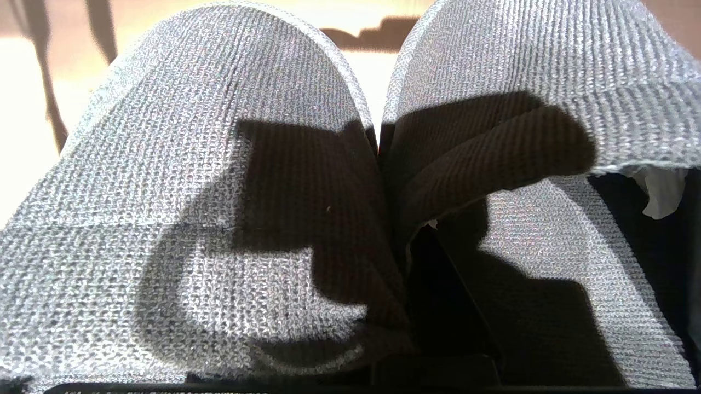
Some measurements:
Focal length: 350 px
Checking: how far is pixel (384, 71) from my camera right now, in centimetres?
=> 41.5 cm
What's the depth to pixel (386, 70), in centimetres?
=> 41.4 cm
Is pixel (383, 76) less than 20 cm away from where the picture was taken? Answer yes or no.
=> no
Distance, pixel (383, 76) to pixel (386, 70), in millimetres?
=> 7 mm
